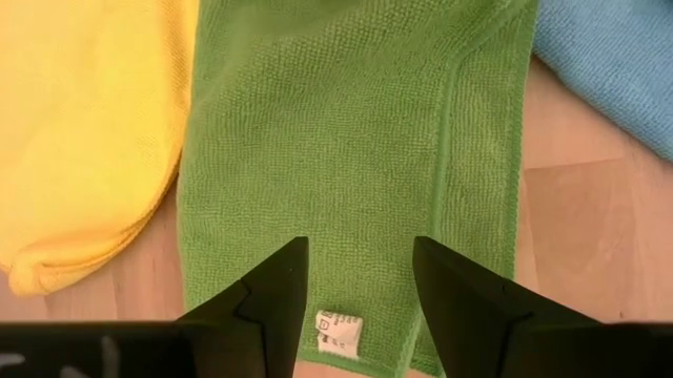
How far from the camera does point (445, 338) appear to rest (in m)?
0.085

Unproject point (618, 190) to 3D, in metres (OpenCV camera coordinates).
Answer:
(0.137, 0.000, 0.165)

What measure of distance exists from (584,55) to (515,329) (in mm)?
162

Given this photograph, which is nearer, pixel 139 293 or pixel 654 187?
pixel 654 187

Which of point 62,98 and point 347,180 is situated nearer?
point 347,180

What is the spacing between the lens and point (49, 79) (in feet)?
0.655

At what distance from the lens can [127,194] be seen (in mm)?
188

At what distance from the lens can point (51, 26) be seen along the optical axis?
0.201m

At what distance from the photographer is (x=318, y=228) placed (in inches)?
6.69

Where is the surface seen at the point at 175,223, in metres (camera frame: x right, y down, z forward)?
(-0.091, 0.018, 0.192)

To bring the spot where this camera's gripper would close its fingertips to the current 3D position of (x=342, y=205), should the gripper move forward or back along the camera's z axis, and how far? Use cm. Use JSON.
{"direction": "forward", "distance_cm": 5.8}

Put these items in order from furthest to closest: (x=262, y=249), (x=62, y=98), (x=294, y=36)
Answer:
(x=62, y=98) → (x=262, y=249) → (x=294, y=36)

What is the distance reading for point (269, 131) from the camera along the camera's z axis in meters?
0.167

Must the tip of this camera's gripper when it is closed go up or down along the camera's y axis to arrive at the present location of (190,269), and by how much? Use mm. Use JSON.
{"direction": "down", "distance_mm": 23}

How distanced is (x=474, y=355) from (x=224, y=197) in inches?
5.35

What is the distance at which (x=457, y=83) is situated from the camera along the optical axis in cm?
15.9

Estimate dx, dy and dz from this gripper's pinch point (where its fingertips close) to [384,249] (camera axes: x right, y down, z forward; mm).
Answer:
(12, 10, 57)

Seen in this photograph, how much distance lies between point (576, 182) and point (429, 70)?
91 mm

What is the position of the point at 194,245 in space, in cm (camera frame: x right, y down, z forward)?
(-7.4, 2.8, 17.7)

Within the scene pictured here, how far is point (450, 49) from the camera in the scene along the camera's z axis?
15.5 centimetres

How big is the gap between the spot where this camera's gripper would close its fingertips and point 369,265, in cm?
6.0

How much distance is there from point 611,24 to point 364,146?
0.427ft

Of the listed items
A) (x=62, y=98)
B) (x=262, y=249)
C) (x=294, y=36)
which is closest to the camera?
(x=294, y=36)

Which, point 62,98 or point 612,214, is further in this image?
point 62,98

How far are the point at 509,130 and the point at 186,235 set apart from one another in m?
0.166

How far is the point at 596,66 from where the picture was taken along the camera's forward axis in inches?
6.38

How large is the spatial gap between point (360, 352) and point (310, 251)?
0.055 m
